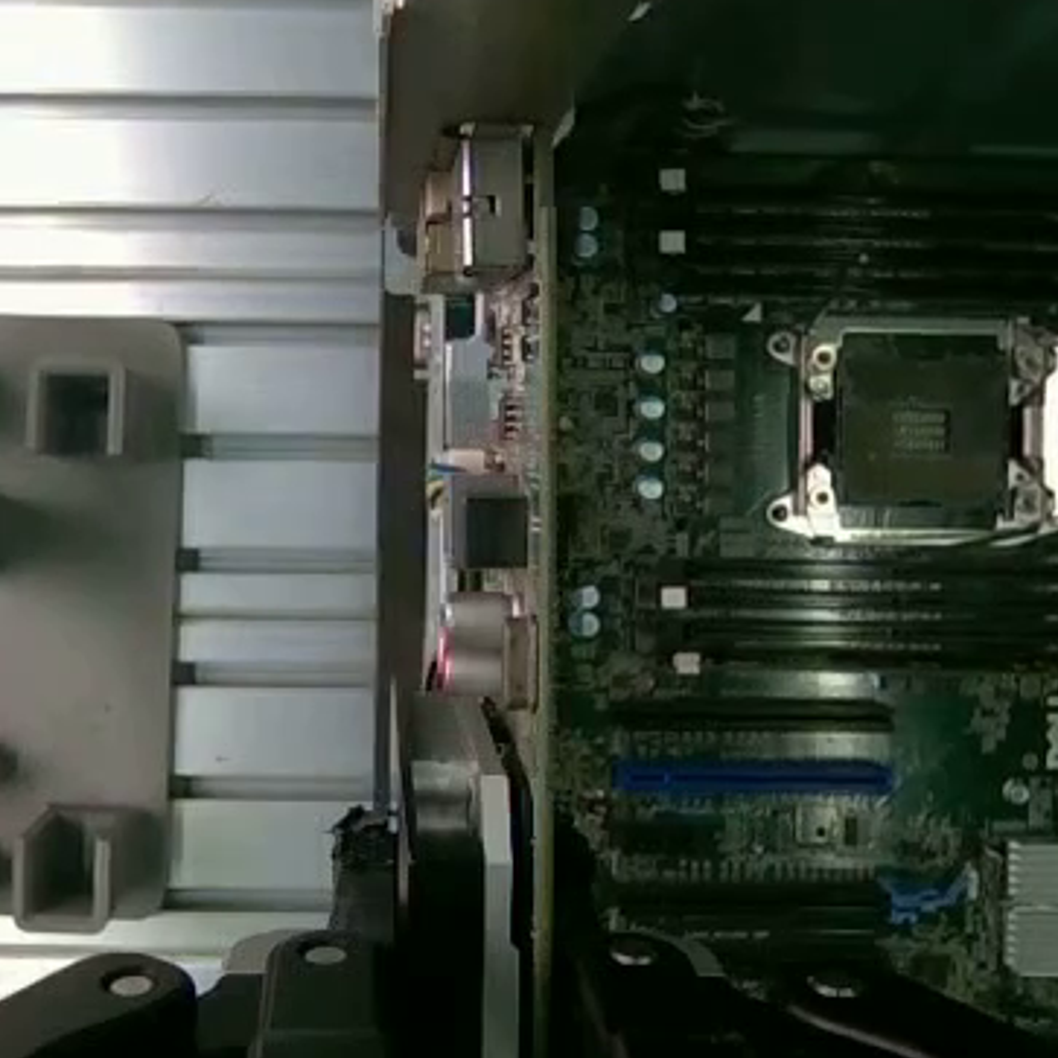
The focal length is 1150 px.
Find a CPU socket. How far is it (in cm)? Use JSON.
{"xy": [916, 409], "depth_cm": 37.8}
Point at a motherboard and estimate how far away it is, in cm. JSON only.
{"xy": [942, 502], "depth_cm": 37.9}
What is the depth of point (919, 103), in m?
0.327
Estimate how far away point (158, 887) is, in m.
0.396
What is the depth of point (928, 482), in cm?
37.8
